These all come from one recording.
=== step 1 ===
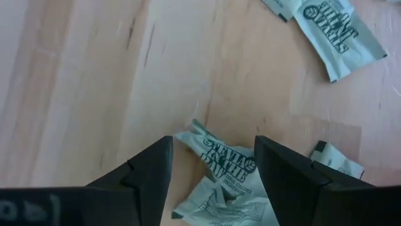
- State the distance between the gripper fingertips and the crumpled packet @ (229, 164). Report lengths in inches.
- The distance separating the crumpled packet @ (229, 164) from the fingertips is 0.4 inches.
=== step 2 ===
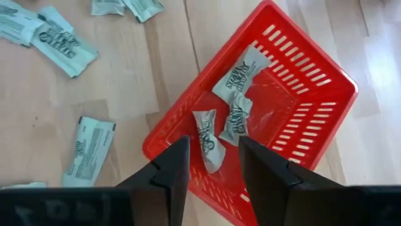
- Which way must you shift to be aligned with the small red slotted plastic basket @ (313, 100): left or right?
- Relative to the end effector, the small red slotted plastic basket @ (313, 100) falls on the right.
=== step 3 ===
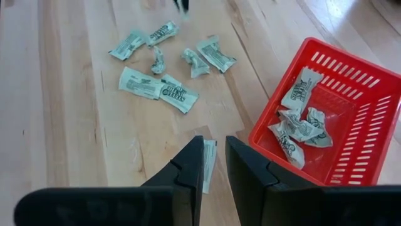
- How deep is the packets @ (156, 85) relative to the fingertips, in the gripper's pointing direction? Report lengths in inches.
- For the fingertips to be even with the packets @ (156, 85), the arm must advance 7.0 inches.
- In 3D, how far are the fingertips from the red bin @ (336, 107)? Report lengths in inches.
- The separation between the fingertips and the red bin @ (336, 107) measures 8.8 inches.
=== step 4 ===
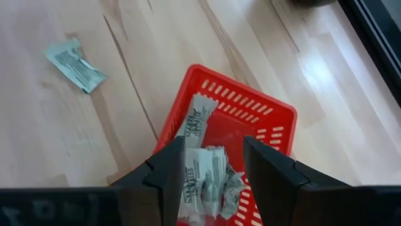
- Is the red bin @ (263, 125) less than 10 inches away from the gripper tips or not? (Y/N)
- Y
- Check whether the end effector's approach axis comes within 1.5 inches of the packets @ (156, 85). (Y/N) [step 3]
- N
